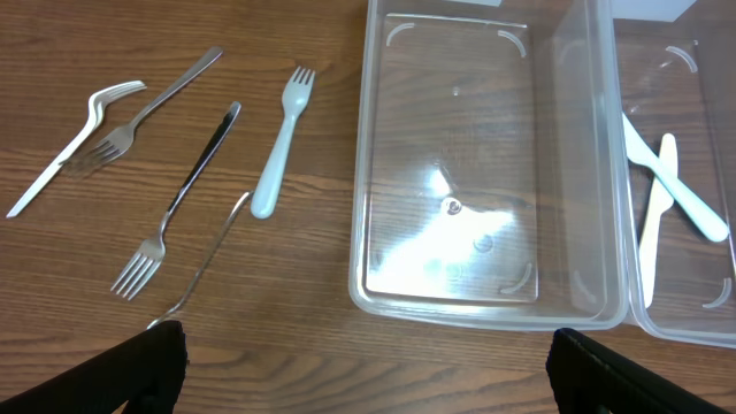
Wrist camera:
- To keep the pale utensil at (110, 93) from colliding with the white plastic utensil at (711, 224), which sideways direction in the image should it not be moved, left or right?
- Right.
- If the pale utensil at (110, 93) drifted to the left in the image, would it gain clearance from the white plastic utensil at (711, 224)?
- Yes.
